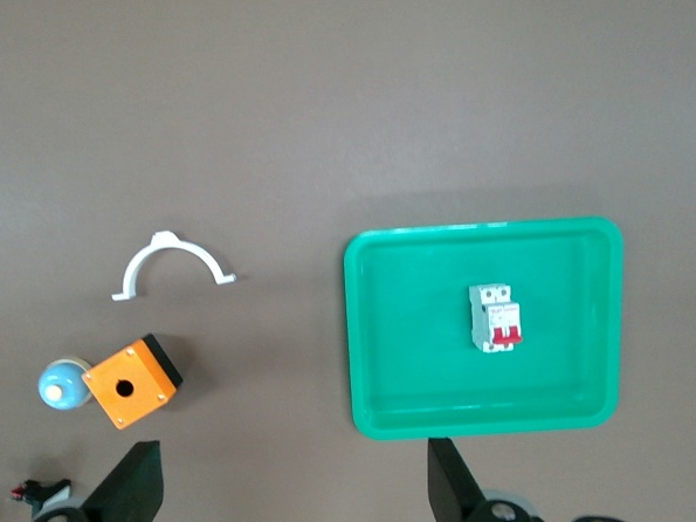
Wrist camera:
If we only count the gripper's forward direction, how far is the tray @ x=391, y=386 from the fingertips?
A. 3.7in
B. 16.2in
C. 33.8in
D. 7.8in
B
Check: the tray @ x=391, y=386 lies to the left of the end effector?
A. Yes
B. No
B
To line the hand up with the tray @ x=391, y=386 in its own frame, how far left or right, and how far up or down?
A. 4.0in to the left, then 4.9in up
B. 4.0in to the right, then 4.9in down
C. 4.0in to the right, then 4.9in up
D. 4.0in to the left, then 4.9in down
B
